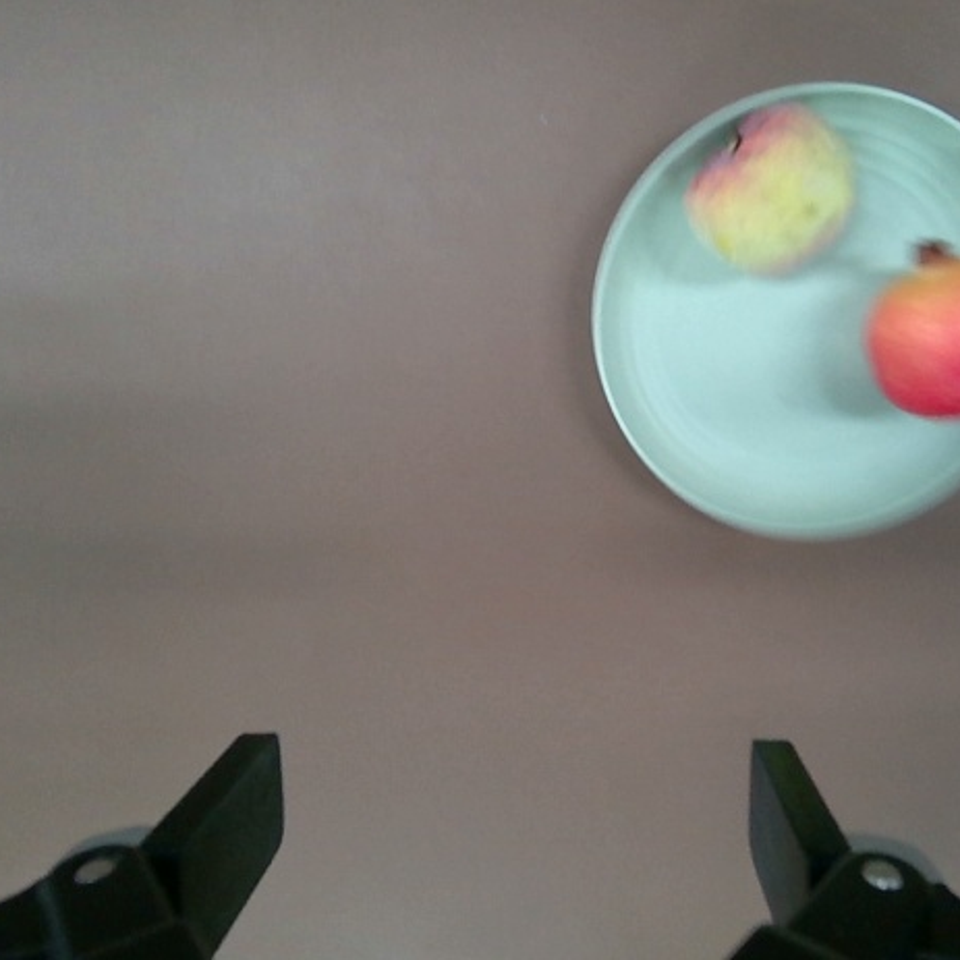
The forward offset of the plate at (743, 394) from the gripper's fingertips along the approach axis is 0.27 metres.
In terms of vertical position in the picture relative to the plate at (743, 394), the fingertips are further down.
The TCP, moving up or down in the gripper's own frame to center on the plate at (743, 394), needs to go 0.07 metres up.
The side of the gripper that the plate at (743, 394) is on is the right.
